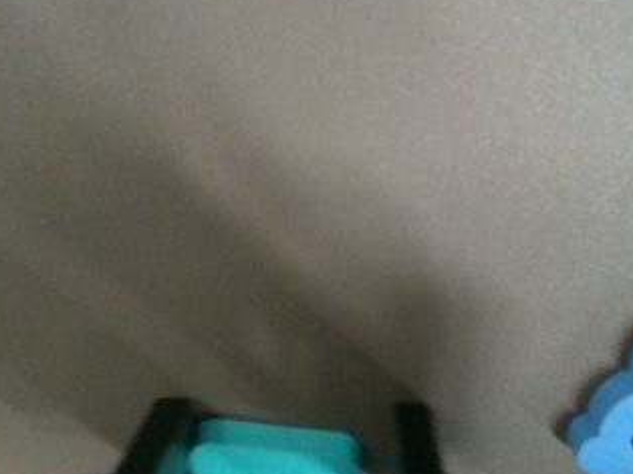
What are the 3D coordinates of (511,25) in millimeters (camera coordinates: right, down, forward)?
(33, -35, 128)

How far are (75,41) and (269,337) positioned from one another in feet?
0.213

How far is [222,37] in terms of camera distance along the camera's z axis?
0.433ft

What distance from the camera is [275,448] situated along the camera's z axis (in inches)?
6.09

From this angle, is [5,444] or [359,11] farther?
[5,444]

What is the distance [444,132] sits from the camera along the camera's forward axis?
5.32 inches

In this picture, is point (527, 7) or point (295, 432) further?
point (295, 432)

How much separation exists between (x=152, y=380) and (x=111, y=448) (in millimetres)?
19

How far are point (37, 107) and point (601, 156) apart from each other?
0.100 meters

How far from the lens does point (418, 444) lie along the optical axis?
14.4 cm

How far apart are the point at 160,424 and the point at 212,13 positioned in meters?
0.077

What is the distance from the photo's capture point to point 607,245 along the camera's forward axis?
0.460ft

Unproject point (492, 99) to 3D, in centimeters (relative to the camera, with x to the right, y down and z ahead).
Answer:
(3.0, -2.4, 13.2)

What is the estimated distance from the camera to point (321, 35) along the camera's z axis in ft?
0.429

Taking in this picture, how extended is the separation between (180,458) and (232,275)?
37 mm

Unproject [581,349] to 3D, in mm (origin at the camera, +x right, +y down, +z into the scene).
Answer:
(50, 21, 148)

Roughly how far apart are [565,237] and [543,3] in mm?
42

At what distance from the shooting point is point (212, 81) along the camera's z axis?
13.5 cm

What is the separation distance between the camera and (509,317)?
0.147 m

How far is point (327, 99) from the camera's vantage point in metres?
0.135

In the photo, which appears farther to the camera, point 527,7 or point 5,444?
point 5,444
